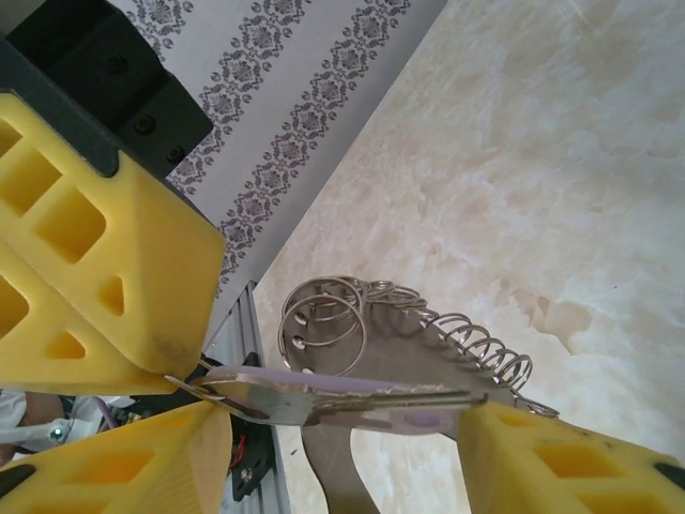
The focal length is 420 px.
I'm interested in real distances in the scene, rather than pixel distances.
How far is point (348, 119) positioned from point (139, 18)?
0.345 meters

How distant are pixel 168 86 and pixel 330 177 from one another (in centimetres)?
64.4

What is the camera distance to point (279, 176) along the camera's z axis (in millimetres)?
739

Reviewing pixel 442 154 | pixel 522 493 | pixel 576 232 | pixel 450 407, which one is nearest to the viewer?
pixel 522 493

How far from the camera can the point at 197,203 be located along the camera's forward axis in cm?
72.0

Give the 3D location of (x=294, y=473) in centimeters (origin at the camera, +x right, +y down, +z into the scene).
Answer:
(-4.6, 20.2, 39.8)

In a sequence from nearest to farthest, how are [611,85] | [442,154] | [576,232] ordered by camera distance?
[576,232]
[611,85]
[442,154]

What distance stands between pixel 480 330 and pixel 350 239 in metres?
0.271

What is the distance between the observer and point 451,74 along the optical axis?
1.729 feet

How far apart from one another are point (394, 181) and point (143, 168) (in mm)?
456

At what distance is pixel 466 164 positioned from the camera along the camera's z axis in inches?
16.20

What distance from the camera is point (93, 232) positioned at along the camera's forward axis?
0.257 feet

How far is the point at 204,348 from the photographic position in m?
0.803

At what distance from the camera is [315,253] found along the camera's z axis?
2.002 ft

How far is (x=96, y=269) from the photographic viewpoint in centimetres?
7.1

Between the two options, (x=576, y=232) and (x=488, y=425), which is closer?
(x=488, y=425)

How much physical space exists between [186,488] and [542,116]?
381mm

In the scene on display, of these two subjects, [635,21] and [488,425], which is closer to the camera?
[488,425]

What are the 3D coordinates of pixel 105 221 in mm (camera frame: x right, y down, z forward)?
(-45, -8, 79)

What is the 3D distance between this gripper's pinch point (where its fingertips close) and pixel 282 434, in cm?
38.9

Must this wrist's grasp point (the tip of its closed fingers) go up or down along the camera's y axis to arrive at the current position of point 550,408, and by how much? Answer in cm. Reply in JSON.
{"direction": "down", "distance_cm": 4.7}

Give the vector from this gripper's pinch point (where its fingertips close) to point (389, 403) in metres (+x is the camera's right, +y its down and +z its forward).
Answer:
(0.009, -0.006, -0.006)

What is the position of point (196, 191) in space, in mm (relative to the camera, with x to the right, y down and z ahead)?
(-247, -119, 710)

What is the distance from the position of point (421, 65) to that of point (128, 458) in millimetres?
655

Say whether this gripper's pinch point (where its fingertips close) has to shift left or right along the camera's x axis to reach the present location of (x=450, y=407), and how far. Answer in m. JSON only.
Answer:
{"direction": "right", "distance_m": 0.021}

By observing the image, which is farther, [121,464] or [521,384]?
[521,384]

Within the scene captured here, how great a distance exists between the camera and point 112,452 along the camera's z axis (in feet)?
0.234
